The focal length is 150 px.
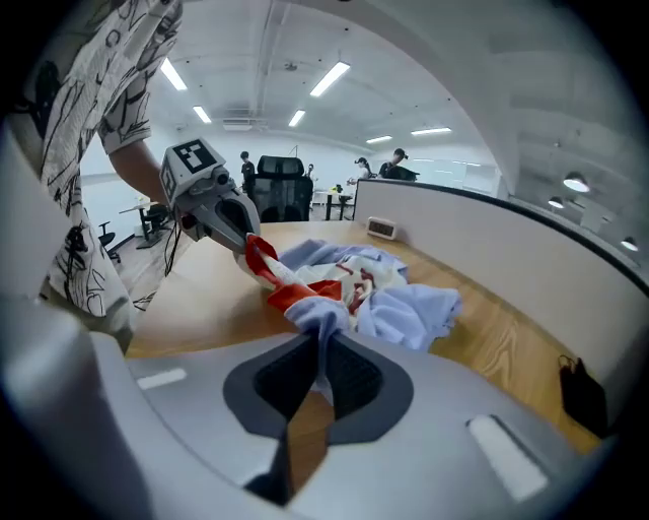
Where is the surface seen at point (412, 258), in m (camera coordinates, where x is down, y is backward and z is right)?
(0.014, -0.484, 0.300)

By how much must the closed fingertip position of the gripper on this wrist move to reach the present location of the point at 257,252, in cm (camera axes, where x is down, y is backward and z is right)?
(-5.6, -8.6, -8.2)

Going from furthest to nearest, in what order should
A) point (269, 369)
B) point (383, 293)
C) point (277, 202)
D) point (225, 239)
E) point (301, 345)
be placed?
point (277, 202)
point (383, 293)
point (225, 239)
point (301, 345)
point (269, 369)

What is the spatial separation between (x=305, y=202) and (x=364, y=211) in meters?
0.555

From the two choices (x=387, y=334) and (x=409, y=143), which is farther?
(x=409, y=143)

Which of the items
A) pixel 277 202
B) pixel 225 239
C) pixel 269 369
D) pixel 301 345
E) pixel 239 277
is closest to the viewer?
pixel 269 369

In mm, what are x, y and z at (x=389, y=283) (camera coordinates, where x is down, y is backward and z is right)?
(53, -262, 118)

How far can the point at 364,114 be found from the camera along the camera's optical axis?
3576 mm

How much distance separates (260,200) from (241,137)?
4965 millimetres

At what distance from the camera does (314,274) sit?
261 mm

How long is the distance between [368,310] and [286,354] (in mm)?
152

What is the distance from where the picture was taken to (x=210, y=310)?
0.211 m

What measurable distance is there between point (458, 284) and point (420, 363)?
1.449 ft

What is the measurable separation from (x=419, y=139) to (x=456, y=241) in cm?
568.3

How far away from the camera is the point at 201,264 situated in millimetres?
326

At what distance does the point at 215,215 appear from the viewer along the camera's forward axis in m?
0.193

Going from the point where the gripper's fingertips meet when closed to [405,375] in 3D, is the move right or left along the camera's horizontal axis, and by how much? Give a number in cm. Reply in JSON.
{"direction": "right", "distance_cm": 4.2}

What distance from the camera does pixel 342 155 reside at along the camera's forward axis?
5.243 metres

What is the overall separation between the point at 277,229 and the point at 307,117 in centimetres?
546.6

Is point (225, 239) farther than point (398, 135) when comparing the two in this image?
No

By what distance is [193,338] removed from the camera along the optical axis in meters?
0.160

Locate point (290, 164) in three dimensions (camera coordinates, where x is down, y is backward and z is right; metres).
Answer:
(-0.705, -1.087, -0.265)

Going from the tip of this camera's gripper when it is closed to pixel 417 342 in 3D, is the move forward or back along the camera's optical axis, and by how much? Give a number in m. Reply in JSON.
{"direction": "forward", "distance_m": 0.049}

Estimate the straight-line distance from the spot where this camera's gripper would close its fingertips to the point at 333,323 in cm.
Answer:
1.8

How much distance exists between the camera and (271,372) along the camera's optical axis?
0.061 metres

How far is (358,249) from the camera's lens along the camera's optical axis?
412 millimetres

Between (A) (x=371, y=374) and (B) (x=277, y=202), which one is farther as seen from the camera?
(B) (x=277, y=202)
